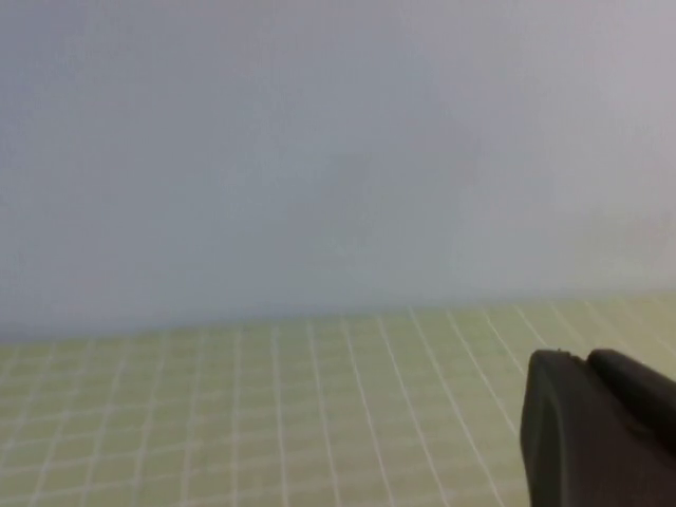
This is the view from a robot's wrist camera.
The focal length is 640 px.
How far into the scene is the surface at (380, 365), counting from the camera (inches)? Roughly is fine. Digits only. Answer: 30
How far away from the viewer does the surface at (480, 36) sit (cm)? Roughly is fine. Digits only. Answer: 70
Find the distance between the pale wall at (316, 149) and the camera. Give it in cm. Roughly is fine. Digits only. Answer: 75
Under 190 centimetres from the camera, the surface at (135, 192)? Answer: Yes
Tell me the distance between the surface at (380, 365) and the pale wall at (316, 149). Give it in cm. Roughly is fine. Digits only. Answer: 27
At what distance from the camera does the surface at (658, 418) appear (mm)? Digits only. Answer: 87
